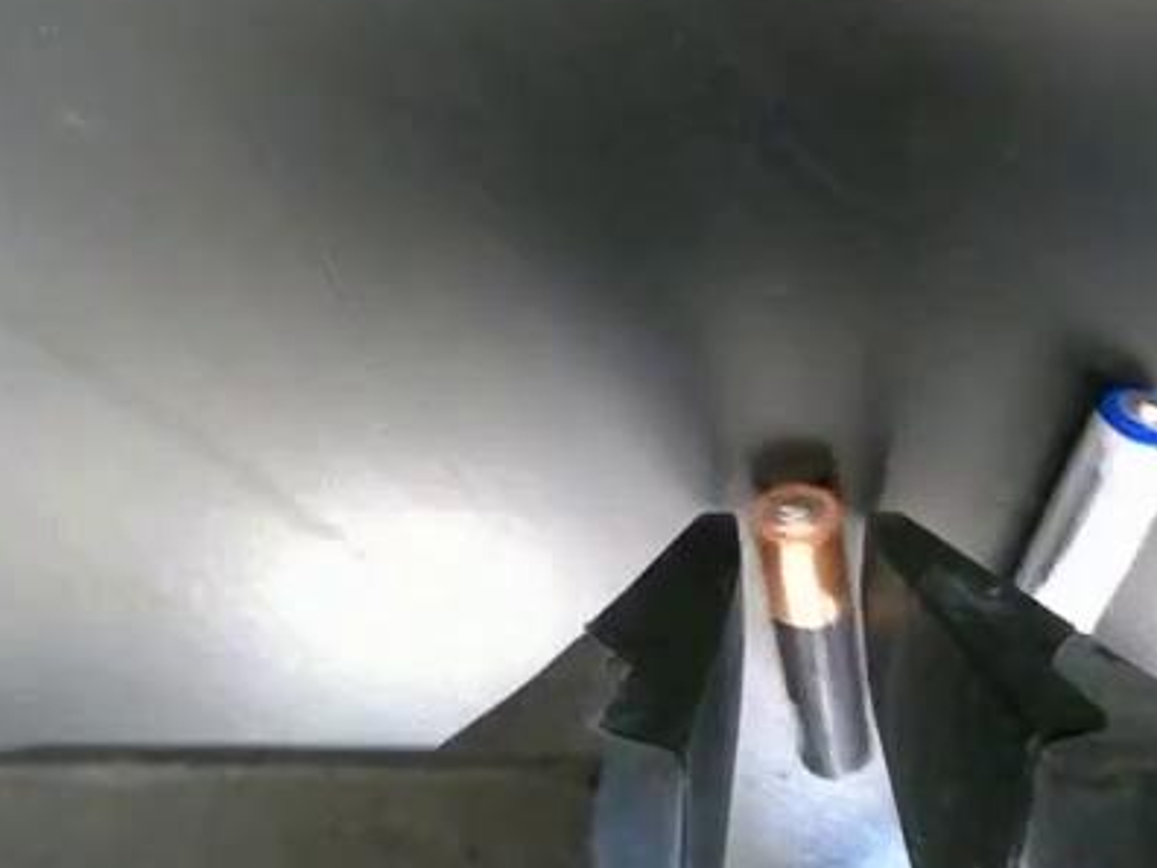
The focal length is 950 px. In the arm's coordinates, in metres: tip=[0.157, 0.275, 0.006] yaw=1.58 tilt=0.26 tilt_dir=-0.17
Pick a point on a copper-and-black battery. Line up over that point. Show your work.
Copper-and-black battery: at (799, 509)
Spot straight below the gripper: (791, 557)
Error right in the image ≈ 0.001 m
Error up in the image ≈ 0.007 m
Image right, in the arm's axes = (cos(yaw), sin(yaw)) = (cos(1.58), sin(1.58)) = (-0.009, 1.000)
Image up, in the arm's axes = (-sin(yaw), cos(yaw)) = (-1.000, -0.009)
Move = error right × image right + error up × image up = 0.001 × (-0.009, 1.000) + 0.007 × (-1.000, -0.009) = (-0.007, 0.001) m
New position = tip + move = (0.157, 0.275) + (-0.007, 0.001) = (0.150, 0.276) m
Length of the move = √((-0.007)² + 0.001²) = 0.007 m
Lined up before moving (within 0.02 m)? 0.007 < 0.02, so yes
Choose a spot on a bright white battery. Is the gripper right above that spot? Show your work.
Bright white battery: at (1138, 448)
Spot straight below the gripper: (791, 557)
Error right in the image ≈ 0.033 m
Error up in the image ≈ 0.021 m
Image right, in the arm's axes = (cos(yaw), sin(yaw)) = (cos(1.58), sin(1.58)) = (-0.009, 1.000)
Image up, in the arm's axes = (-sin(yaw), cos(yaw)) = (-1.000, -0.009)
Move = error right × image right + error up × image up = 0.033 × (-0.009, 1.000) + 0.021 × (-1.000, -0.009) = (-0.021, 0.033) m
New position = tip + move = (0.157, 0.275) + (-0.021, 0.033) = (0.136, 0.308) m
Length of the move = √((-0.021)² + 0.033²) = 0.039 m
Lined up (within 0.02 m)? 0.039 ≥ 0.02, so no
